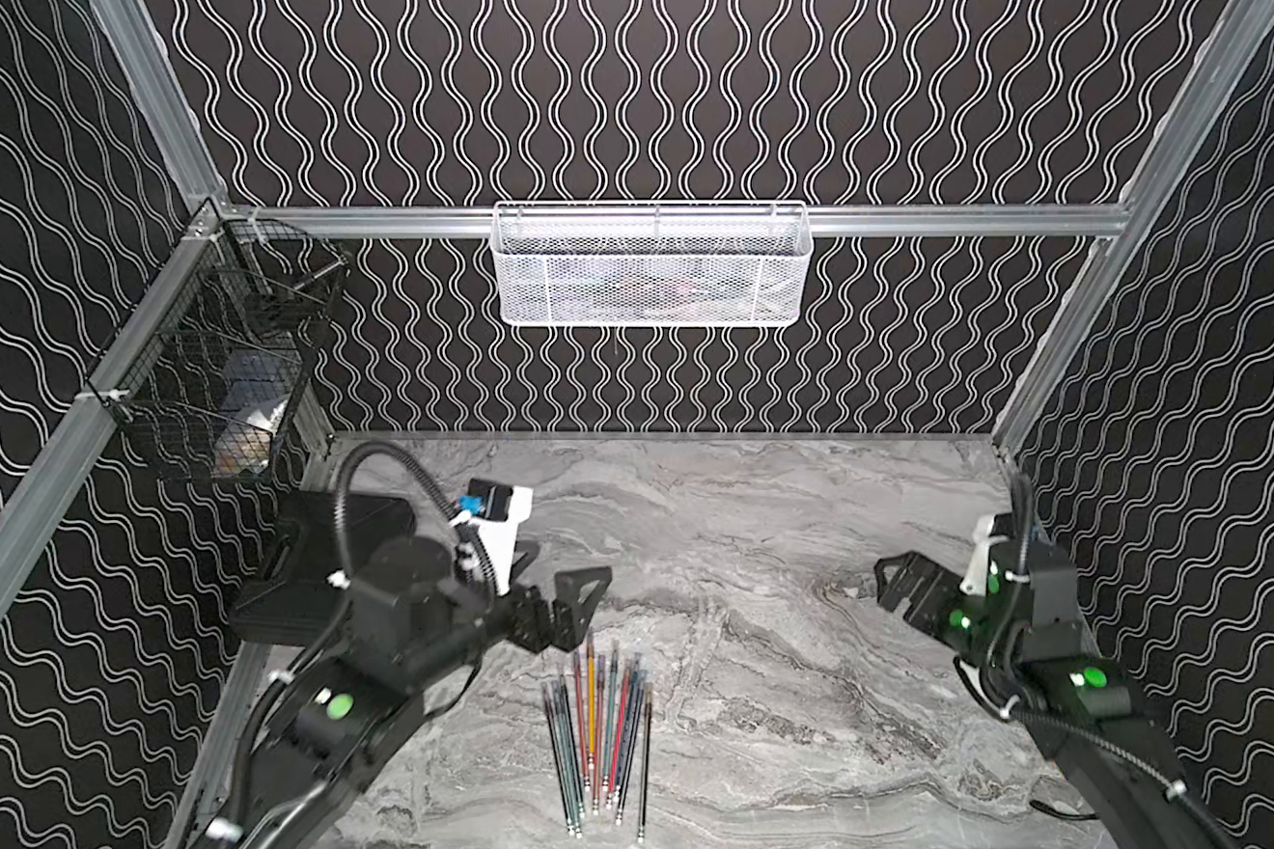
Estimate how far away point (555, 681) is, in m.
0.949
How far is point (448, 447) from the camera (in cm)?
122.5
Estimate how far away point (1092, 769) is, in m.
0.511
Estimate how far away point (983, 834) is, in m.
0.836
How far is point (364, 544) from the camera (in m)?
1.030
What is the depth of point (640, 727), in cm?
90.9
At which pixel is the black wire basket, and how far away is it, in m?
(213, 384), 0.954 m
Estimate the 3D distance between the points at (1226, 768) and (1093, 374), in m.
0.549
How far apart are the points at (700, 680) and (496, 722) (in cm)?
26.9
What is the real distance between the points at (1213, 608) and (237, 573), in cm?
123.5
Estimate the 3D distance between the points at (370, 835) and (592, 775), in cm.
26.3
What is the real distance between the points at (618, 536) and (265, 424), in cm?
51.2
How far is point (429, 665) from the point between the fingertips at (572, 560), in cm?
18.8
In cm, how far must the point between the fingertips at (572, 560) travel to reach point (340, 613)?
23.6
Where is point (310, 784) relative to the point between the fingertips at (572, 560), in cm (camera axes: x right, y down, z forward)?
-15.1, 12.9, -23.2
